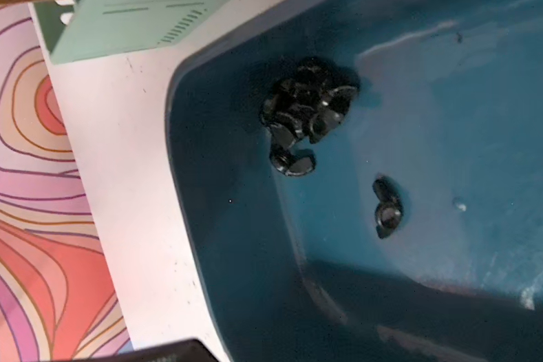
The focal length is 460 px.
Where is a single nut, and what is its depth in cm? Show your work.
Location: (387, 206)
Edges: (387, 178), (390, 235)
Size in pixels = √((390 − 387)² + (235 − 178)²) = 57 px
Actual size ≈ 2.5 cm
Depth = focal length × actual size / size in pixels = 460 × 2.5 / 57 = 20.2 cm
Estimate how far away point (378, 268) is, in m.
0.234
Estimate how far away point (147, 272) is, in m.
0.536
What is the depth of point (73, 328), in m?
0.677
